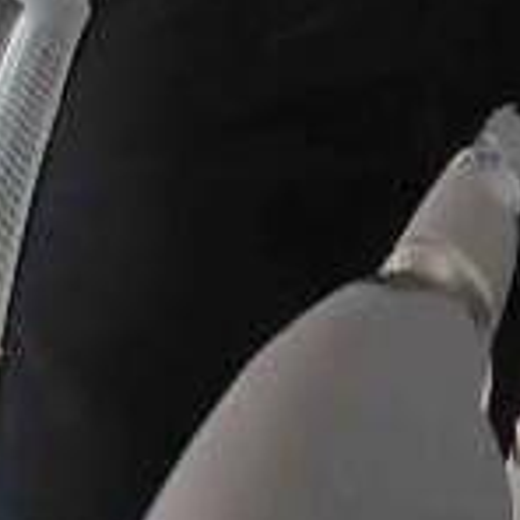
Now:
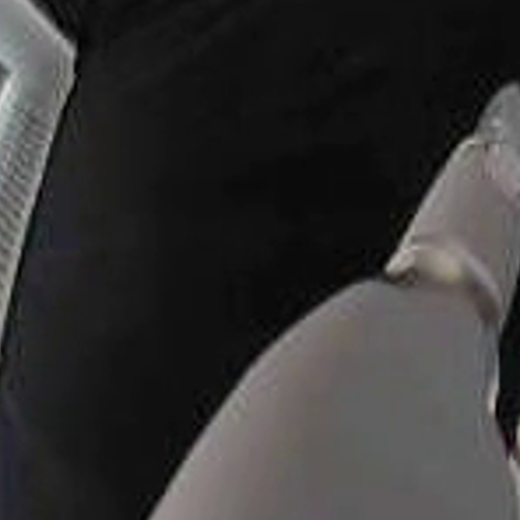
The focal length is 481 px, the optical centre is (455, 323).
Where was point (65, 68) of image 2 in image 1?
[80, 2]
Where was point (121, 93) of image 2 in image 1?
[137, 27]
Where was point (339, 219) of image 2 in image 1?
[356, 151]
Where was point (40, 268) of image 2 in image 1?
[54, 202]
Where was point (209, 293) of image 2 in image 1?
[224, 222]
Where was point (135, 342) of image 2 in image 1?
[149, 271]
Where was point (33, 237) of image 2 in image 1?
[47, 171]
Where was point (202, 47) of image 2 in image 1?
out of view
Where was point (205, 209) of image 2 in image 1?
[222, 140]
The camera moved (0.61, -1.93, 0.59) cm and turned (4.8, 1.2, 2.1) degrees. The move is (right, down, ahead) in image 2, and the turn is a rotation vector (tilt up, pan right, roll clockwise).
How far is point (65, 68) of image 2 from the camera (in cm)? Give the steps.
In image 1: (80, 2)
Lens distortion: too large to triangulate
Depth by eye ~ 130.3 cm
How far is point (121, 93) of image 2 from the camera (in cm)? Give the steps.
In image 1: (137, 27)
Lens distortion: too large to triangulate
Depth by eye ~ 118.9 cm
